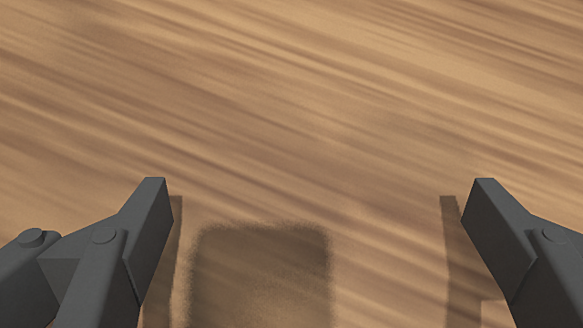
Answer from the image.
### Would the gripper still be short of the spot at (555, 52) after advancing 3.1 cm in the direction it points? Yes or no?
Yes

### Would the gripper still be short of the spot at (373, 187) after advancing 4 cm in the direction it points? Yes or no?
No

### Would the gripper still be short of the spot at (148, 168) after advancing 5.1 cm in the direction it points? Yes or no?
No

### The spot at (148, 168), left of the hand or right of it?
Left

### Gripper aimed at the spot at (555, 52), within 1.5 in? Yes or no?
No

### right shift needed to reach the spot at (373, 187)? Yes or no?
Yes

